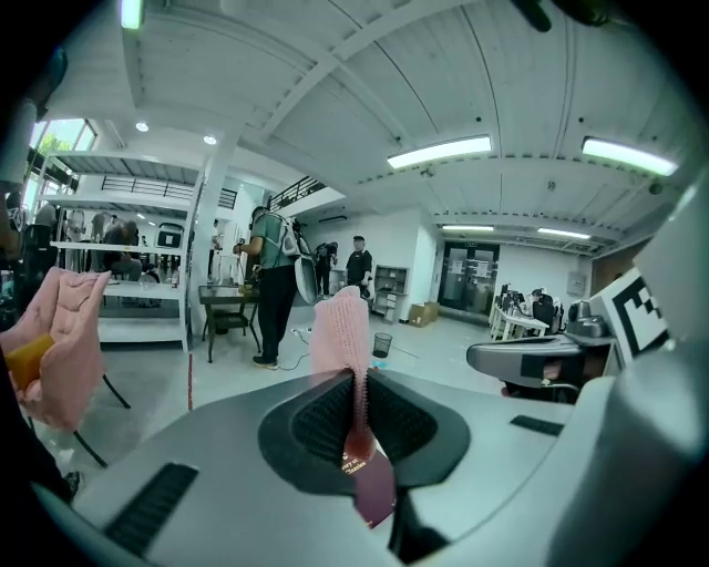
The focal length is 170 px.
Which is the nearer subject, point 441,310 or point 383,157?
point 383,157

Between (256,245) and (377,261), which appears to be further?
(377,261)

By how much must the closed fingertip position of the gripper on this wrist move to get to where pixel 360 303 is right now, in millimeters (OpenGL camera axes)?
(-5, 40, -12)

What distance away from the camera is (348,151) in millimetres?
2130

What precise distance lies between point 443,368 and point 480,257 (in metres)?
4.096

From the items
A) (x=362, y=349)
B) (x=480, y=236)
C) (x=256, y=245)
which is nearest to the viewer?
(x=362, y=349)

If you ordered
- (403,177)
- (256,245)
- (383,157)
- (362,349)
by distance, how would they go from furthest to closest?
(403,177)
(383,157)
(256,245)
(362,349)

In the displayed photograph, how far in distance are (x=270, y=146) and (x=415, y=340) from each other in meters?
3.811

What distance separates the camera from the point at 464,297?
456.4 cm

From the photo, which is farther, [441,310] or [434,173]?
[441,310]

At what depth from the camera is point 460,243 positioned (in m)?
4.693

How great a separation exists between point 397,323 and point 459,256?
313.3cm

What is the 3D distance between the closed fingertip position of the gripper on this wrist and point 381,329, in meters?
3.130

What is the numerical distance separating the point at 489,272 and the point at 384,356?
14.248 feet

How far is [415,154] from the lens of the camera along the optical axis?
1.530 metres

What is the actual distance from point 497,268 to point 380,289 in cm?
357.3

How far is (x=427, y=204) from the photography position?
3431 mm

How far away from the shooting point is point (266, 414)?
1.93 inches

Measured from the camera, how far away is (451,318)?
4.423 meters

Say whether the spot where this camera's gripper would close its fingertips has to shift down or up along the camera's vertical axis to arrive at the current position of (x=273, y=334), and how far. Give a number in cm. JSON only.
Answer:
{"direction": "down", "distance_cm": 39.8}

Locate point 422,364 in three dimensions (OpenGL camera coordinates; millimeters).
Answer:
(824, -991, -1920)

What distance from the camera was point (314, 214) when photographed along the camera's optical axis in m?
4.997

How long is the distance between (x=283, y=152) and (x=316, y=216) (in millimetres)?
3082

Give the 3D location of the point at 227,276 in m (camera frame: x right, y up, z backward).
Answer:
(-3.344, 0.264, -3.690)

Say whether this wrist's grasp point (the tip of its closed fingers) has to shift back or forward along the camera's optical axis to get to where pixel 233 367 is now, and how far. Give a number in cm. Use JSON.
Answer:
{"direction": "forward", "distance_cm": 115.9}

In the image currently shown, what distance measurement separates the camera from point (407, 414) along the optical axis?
0.064m

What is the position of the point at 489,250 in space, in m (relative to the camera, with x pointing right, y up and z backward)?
(3.951, 1.073, -4.203)
